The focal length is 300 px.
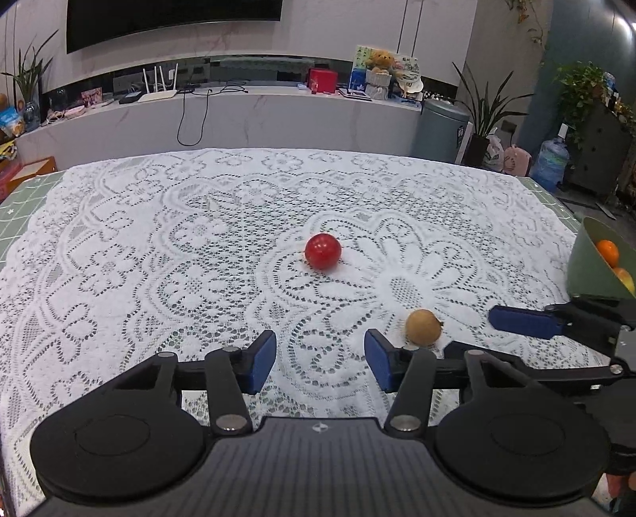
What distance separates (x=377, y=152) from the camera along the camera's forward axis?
1573 millimetres

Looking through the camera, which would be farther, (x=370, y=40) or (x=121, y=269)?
(x=370, y=40)

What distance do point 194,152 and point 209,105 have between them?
104.1 cm

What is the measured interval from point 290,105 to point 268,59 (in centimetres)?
39.4

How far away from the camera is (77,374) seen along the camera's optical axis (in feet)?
0.490

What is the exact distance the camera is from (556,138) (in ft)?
5.398

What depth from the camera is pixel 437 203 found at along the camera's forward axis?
38.4cm

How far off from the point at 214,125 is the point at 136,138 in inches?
16.93

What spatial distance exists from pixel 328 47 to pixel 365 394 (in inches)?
68.27

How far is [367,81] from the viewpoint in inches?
56.50

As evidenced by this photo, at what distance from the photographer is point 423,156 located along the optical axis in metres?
1.449

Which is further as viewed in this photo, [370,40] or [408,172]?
[370,40]

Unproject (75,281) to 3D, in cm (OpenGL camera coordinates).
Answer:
(-22.8, -1.5, -20.7)

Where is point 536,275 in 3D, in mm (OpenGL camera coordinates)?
(268, -12, -297)

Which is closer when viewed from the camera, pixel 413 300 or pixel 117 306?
pixel 117 306

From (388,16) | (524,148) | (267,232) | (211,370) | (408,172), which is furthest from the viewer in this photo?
(524,148)

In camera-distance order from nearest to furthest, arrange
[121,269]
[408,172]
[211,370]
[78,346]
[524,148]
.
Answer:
[211,370]
[78,346]
[121,269]
[408,172]
[524,148]

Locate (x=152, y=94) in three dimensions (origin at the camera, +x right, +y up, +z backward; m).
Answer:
(-0.870, 0.891, -1.176)

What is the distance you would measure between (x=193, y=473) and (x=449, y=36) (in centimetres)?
212.0

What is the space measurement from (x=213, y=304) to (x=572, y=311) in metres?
0.254

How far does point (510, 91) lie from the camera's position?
1571 mm

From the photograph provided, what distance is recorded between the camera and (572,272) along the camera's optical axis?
0.865ft

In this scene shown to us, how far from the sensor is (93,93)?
3.758ft
